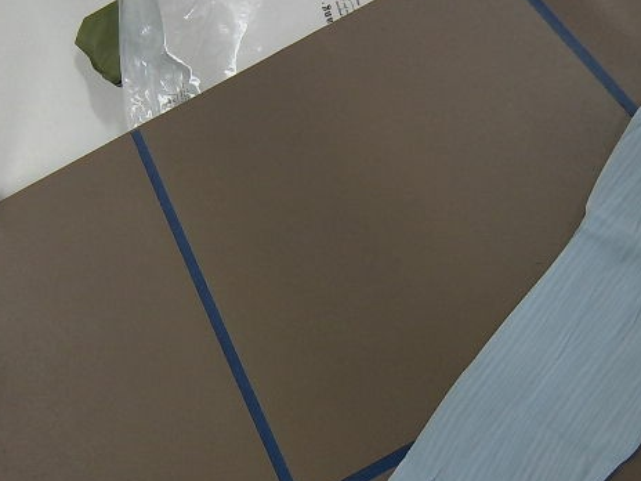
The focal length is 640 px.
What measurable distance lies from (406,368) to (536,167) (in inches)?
8.11

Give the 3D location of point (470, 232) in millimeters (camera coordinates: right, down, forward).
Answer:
(126, -6, 539)

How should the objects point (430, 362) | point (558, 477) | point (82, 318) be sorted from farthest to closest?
point (82, 318), point (430, 362), point (558, 477)

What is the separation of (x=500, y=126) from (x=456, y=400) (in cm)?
24.7

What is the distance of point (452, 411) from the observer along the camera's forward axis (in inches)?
19.02

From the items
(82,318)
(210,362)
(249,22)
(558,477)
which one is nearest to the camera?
(558,477)

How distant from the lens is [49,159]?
0.80m

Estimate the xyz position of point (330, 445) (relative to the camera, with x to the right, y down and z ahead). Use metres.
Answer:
(0.008, 0.159, 0.493)

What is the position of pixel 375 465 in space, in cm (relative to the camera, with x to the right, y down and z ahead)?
(4.1, 17.1, 48.1)

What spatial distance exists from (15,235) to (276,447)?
339 millimetres

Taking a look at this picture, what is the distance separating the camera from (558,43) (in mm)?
594

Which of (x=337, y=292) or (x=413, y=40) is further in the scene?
(x=413, y=40)

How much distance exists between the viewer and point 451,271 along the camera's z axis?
0.53 m

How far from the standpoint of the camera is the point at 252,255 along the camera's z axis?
1.881 feet

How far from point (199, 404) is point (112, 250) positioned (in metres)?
0.17

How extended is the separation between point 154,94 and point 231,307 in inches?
12.63

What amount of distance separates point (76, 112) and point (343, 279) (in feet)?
1.51

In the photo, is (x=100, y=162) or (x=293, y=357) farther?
(x=100, y=162)

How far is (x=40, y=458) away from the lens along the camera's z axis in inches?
21.18

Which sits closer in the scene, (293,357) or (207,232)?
(293,357)

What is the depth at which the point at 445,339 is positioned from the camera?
1.665 ft

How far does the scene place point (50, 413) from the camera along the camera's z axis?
55.2cm

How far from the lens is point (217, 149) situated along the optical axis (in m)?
0.63
